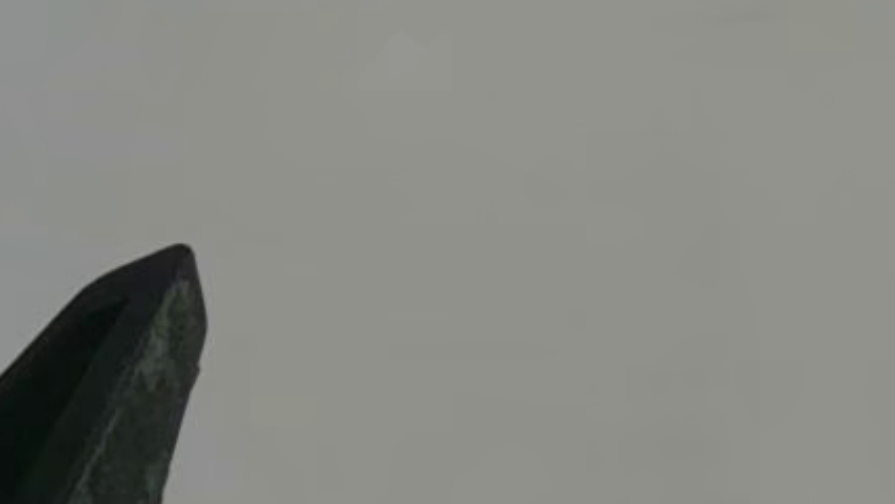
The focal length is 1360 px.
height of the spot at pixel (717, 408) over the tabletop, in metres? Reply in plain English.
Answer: Measured up from the tabletop, the spot at pixel (717, 408) is at 0.000 m.
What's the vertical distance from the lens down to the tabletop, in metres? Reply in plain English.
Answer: The camera is 0.178 m above the tabletop.
